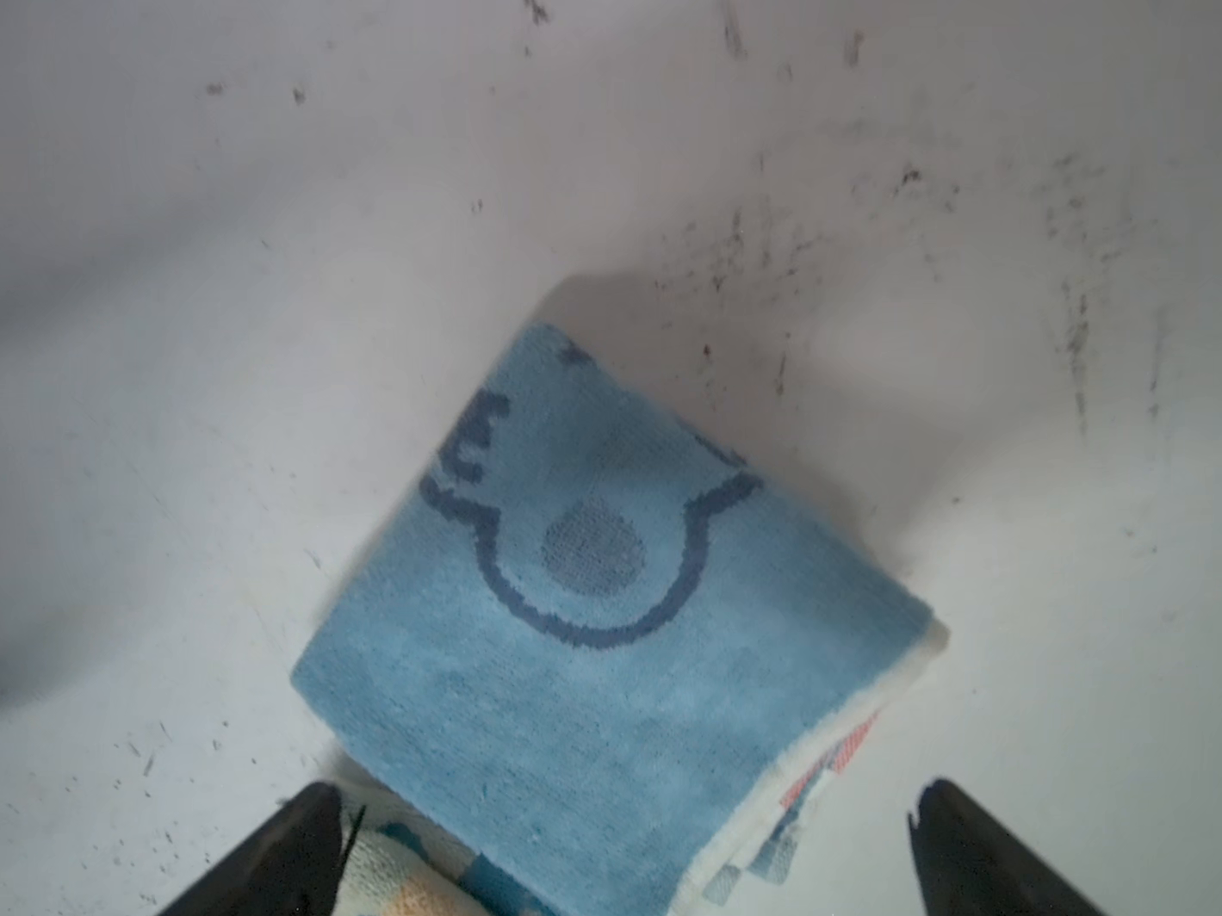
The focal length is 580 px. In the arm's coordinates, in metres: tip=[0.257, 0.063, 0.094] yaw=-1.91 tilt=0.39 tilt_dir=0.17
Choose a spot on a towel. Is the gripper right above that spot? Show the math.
Towel: pixel (608, 640)
Going straight down, the gripper lands at: (677, 656)
Gap right in the image ~ -0.019 m
Gap up in the image ~ 0.002 m
Image right, in the arm's axes = (cos(yaw), sin(yaw)) = (cos(-1.91), sin(-1.91)) = (-0.333, -0.943)
Image up, in the arm's axes = (-sin(yaw), cos(yaw)) = (0.943, -0.333)
Move = gap right * image right + gap up * image up = -0.019 * (-0.333, -0.943) + 0.002 * (0.943, -0.333) = (0.008, 0.017) m
Target = tip + move = (0.257, 0.063) + (0.008, 0.017) = (0.265, 0.080) m
Distance to move = sqrt(0.008**2 + 0.017**2) = 0.019 m
Lined up (within 0.02 m)? 0.019 < 0.02, so yes
